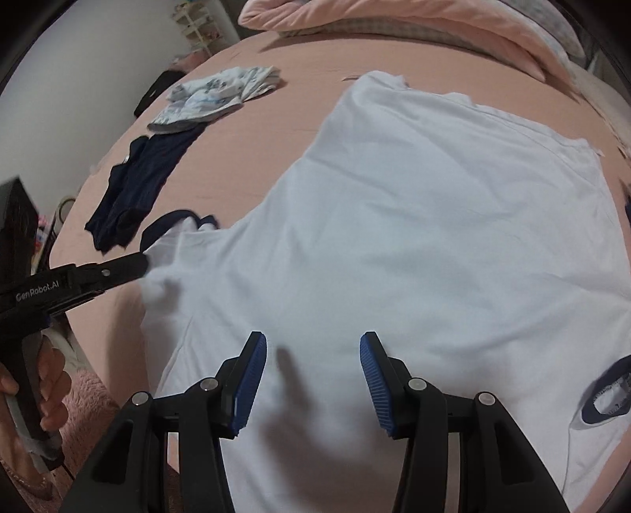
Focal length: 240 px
pixel <494, 286> range from camera - 12 centimetres
pixel <162, 382> depth value - 13 centimetres
depth at pixel <285, 420> - 11 centimetres
straight-line distance pixel <460, 390> to pixel <494, 286> - 6 centimetres
pixel <453, 399> camera range - 7 centimetres
closer: pixel <336, 441> or pixel <180, 130> - Pixel <336, 441>
